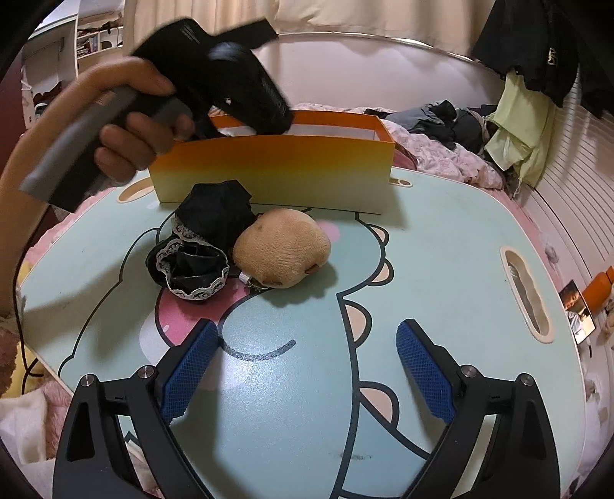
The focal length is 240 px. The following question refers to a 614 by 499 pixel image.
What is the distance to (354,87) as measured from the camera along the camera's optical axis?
1.08m

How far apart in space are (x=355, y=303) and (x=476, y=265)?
0.11 m

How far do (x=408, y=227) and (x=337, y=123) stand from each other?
5.91 inches

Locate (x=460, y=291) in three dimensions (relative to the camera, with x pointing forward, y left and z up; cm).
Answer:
(13.7, -10.8, -2.4)

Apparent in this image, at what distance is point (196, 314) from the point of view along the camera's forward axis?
0.12 m

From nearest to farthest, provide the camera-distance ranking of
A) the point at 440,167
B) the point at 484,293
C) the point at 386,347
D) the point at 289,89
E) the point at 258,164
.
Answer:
the point at 386,347
the point at 484,293
the point at 258,164
the point at 440,167
the point at 289,89

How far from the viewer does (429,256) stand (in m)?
0.16

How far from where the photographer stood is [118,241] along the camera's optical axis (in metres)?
0.18

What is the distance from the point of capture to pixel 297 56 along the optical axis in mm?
1037

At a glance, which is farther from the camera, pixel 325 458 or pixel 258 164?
pixel 258 164

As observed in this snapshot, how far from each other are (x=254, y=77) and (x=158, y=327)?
0.16 metres

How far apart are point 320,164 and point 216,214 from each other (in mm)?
88

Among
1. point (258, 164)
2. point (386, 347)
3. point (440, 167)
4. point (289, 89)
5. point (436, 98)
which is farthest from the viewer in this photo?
point (289, 89)

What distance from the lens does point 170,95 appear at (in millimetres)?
98

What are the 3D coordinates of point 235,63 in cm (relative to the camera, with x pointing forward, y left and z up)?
(10.0, 4.1, 11.5)

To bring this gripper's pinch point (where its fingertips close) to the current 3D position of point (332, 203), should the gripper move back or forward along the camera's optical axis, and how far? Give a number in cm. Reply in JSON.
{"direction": "forward", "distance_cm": 6.8}

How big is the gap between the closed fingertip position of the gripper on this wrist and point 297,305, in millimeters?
12

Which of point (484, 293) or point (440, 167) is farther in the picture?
point (440, 167)

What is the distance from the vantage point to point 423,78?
89.4 cm

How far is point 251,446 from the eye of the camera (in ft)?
0.25

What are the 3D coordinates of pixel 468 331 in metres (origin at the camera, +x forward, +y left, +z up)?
(0.115, -0.101, -0.045)

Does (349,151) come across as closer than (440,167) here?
Yes

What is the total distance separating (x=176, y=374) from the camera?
0.07 metres

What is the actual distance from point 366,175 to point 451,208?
0.12 m

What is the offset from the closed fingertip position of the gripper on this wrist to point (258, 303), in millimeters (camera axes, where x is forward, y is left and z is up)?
(4, 28, 10)

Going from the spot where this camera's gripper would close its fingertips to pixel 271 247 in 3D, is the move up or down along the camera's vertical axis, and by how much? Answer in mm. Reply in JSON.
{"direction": "up", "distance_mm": 42}

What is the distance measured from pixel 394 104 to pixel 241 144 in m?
1.31
